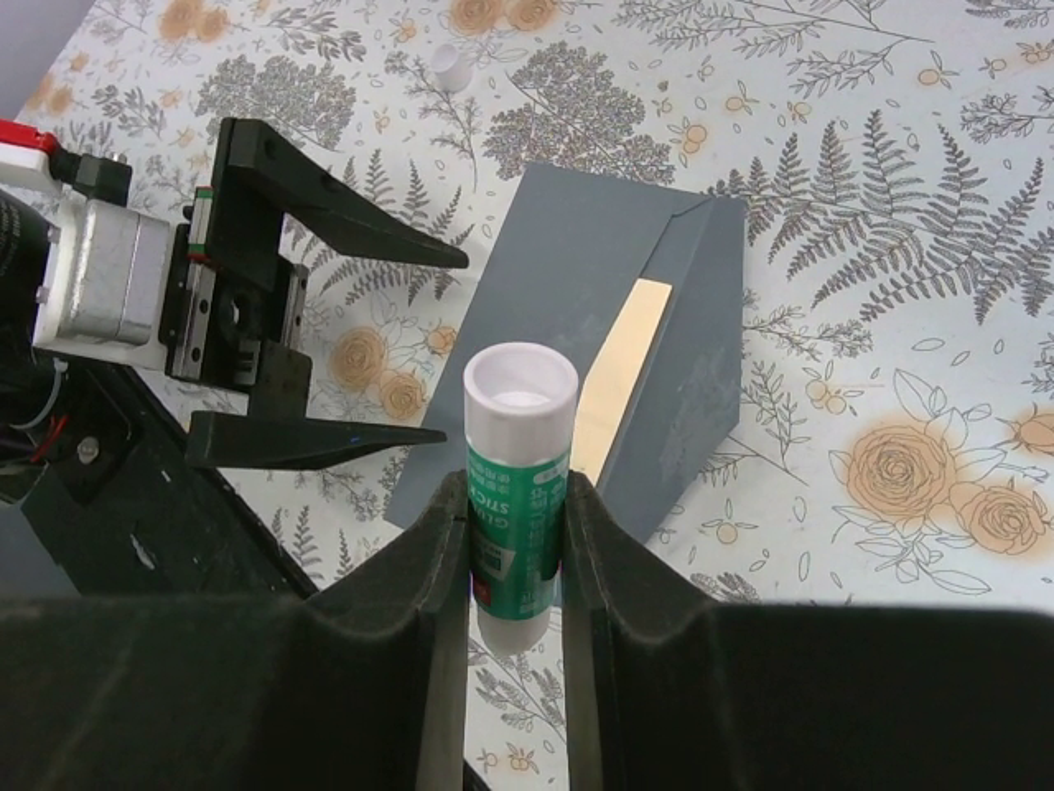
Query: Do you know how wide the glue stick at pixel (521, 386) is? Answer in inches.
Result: 0.7
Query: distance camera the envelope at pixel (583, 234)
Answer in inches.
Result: 13.8
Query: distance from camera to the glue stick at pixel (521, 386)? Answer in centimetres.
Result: 11.0
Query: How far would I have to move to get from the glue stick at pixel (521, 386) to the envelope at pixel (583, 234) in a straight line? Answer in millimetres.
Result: 258
